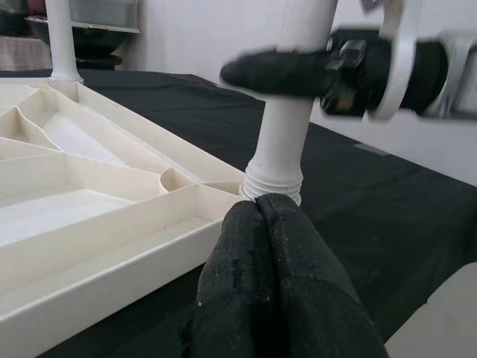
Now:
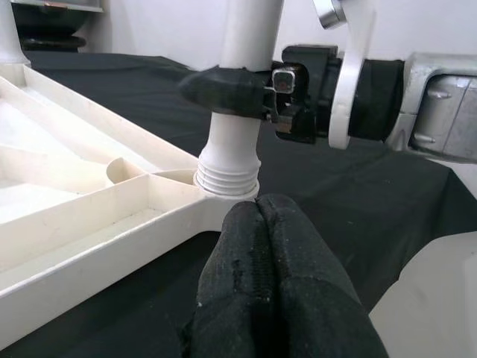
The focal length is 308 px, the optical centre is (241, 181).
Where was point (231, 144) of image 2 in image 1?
[275, 159]
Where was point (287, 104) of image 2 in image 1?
moved
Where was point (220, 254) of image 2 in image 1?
on the gripper
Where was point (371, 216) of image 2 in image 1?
[401, 232]
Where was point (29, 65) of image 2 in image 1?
[82, 82]
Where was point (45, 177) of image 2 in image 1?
[102, 184]
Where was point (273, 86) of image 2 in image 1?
moved
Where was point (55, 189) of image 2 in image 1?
[111, 194]
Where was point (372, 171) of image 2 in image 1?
[400, 189]
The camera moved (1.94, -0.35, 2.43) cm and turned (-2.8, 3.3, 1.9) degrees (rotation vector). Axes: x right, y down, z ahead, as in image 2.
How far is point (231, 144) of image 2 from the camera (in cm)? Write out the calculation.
Match in image 1: (275, 159)
Lens distortion: small
With the camera's turn undone = (275, 159) rotated by (2.8, -3.3, -1.9) degrees = (256, 143)
Parallax in x = 256 - 231 = 25 px
Pixels from centre = 256 - 241 = 15 px
Depth = (focal length * move right - pixels from centre * move ahead) / parallax = (308 * 1.94 - 15 * 2.43) / 25 = (597.52 - 36.45) / 25 = 561.07 / 25 = 22.4 cm
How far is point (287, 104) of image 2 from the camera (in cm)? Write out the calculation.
Match in image 1: it moved, so can't triangulate
Depth: about 19.1 cm
